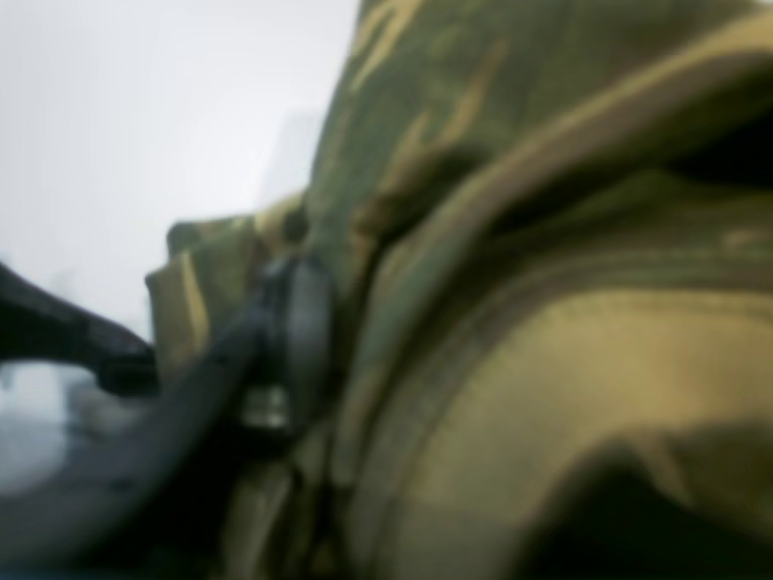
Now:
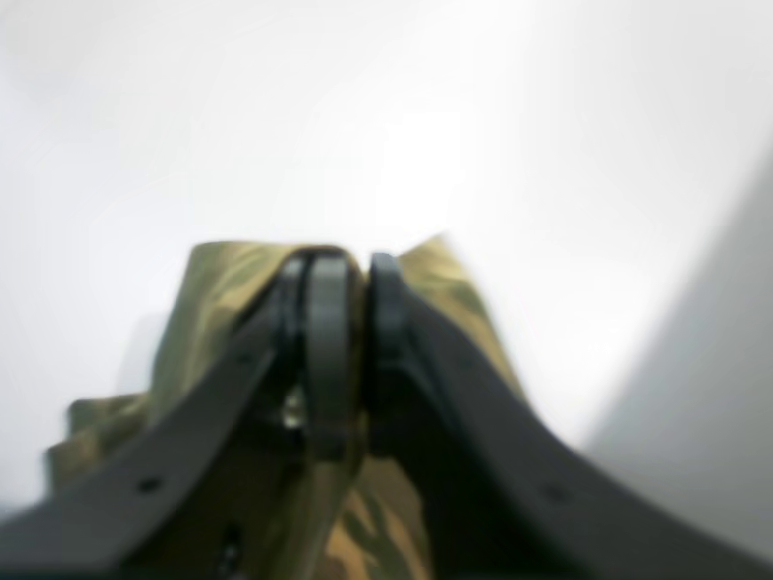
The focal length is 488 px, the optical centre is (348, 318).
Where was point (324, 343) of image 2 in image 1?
moved
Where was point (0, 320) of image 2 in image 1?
[94, 118]
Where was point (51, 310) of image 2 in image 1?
[151, 104]
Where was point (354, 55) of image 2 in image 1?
out of view
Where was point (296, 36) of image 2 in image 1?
out of view
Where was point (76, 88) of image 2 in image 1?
out of view
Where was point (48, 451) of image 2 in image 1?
[155, 276]
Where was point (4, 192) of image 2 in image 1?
out of view
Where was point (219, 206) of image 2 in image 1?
out of view
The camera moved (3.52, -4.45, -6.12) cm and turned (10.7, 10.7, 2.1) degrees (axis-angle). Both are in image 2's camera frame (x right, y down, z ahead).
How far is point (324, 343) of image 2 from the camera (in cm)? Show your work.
Match in image 1: it moved, so can't triangulate
Depth by eye ≈ 9.2 cm
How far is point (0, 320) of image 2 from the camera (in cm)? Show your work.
Match in image 1: (94, 118)
Lens distortion: small
With the camera's turn undone = (94, 118) rotated by (-10.7, -10.7, -2.1) degrees = (-22, 212)
Disparity in y = 212 - 320 = -108 px
Pixels from centre = 212 - 318 = -106 px
Depth = (focal length * move down - pixels from centre * move ahead) / disparity = (488 * (-4.45) - (-106) * (-6.12)) / (-108) = (-2171.6 - 648.72) / (-108) = -2820.32 / (-108) = 26.1 cm
